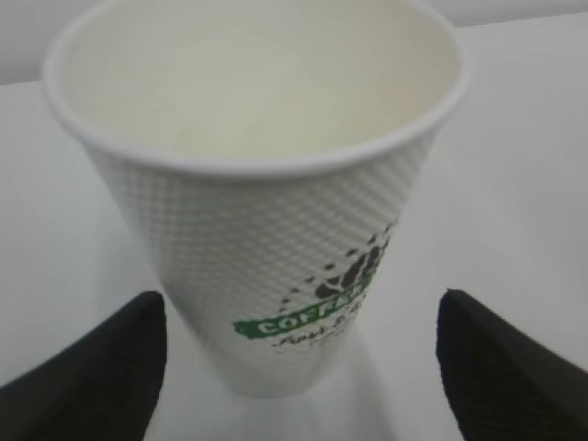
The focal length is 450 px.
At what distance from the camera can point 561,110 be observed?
11.63 inches

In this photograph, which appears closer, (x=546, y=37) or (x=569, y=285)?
(x=569, y=285)

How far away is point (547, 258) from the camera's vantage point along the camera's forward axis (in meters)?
0.206

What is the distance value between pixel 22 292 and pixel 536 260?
0.220 meters

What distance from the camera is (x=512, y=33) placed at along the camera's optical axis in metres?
0.378

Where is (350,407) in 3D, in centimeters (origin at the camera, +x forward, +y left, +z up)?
(15.6, -1.9, -6.9)

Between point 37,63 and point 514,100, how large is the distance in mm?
334

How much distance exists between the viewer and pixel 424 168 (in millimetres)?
249

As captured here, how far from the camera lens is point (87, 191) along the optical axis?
229mm

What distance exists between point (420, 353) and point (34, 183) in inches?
7.91

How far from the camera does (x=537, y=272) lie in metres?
0.200

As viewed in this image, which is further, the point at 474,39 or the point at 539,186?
the point at 474,39

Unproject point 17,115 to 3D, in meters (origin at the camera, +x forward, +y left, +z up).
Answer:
(0.274, 0.166, 0.054)

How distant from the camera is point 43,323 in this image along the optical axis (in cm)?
17.6

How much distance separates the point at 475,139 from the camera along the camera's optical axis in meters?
0.270

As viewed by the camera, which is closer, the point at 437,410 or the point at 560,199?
the point at 437,410

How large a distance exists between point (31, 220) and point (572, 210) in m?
0.263
